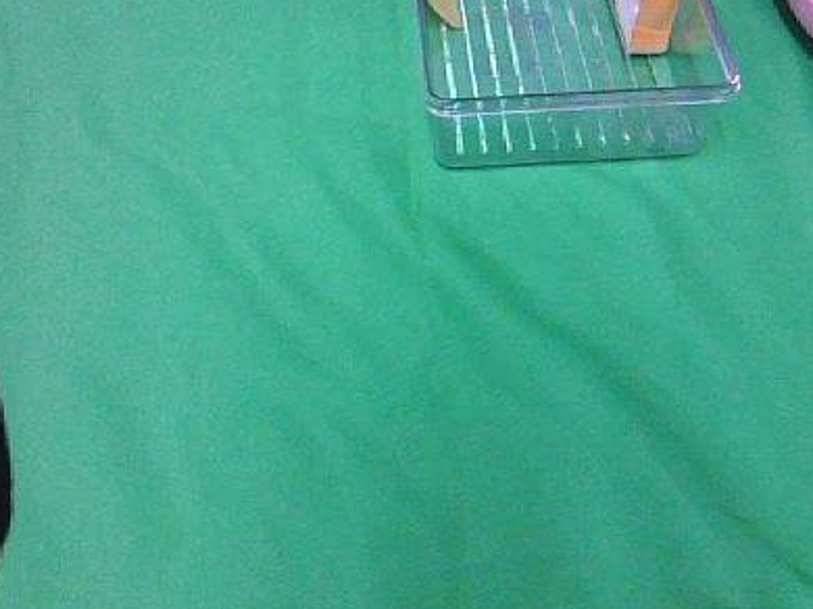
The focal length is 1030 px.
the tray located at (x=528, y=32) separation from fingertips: 411 mm
